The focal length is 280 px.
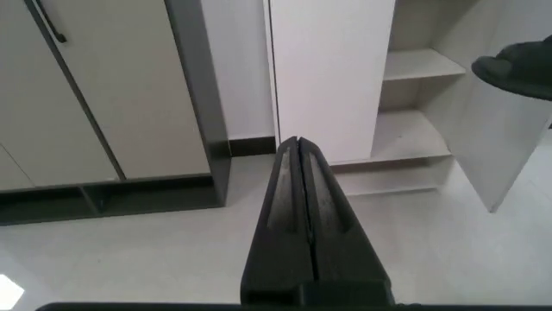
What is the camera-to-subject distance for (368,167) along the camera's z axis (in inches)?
35.19

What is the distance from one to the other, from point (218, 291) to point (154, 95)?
1.541ft

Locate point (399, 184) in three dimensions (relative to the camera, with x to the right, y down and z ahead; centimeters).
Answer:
(38.8, 7.3, 84.6)

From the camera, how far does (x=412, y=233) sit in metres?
0.735

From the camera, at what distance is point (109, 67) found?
22.75 inches

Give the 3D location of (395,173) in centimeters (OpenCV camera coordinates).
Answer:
(38.5, 4.0, 87.0)

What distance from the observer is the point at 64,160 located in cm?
71.0

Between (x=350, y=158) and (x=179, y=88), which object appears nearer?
(x=179, y=88)

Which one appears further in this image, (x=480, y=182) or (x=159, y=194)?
(x=159, y=194)

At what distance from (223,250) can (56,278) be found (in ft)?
1.389

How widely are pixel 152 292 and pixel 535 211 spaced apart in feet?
3.383

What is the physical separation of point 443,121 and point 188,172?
0.710 metres

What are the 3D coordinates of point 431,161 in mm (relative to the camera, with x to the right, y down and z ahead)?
(491, 2, 852)

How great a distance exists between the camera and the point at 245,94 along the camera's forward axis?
902 mm

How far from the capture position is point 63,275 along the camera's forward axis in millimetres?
708

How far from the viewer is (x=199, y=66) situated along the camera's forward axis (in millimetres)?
683

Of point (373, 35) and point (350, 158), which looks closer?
point (373, 35)

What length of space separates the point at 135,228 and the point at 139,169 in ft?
0.624

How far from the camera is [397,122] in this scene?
0.849 metres

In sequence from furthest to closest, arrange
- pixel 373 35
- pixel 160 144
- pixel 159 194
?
pixel 159 194 > pixel 160 144 > pixel 373 35

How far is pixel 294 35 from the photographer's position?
560mm

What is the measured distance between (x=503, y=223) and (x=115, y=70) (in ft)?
3.368

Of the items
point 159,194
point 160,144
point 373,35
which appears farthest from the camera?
point 159,194
